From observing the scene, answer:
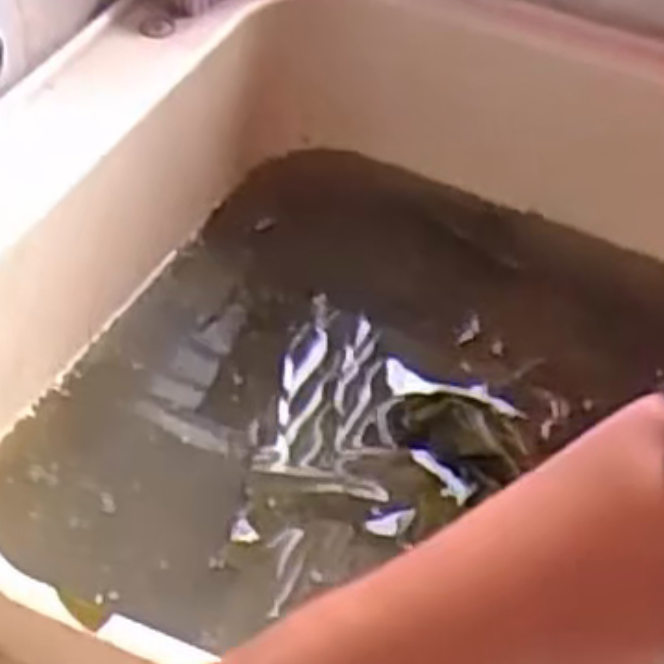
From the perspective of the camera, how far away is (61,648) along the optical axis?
565mm

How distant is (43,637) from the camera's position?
56.8 centimetres

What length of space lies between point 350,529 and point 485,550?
1.079ft

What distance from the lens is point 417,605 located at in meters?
0.361

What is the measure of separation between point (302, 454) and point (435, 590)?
1.230 feet

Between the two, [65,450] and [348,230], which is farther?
[348,230]

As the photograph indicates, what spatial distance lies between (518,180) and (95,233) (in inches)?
11.54

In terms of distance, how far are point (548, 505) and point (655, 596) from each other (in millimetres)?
38

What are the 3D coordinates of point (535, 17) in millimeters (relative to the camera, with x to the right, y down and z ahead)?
(130, -202, 822)

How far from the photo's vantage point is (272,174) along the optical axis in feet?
2.956

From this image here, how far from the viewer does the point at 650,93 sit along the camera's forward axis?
2.718 ft

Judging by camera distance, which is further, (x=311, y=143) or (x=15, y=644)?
(x=311, y=143)

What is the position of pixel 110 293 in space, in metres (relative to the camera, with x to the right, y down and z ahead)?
(-0.164, -0.029, 0.927)

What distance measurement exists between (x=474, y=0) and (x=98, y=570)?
435mm

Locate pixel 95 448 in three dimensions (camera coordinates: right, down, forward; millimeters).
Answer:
(-135, 66, 711)

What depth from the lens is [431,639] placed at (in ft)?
1.179

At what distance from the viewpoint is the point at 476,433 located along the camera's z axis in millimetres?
720

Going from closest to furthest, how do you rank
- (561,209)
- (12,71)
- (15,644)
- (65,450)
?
(15,644), (65,450), (12,71), (561,209)

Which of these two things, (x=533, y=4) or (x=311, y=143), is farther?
(x=311, y=143)

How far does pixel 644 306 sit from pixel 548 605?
52.7 cm

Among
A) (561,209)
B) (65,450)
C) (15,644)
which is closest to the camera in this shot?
(15,644)

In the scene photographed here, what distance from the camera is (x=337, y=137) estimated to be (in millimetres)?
901

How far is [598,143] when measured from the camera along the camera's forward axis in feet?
2.781
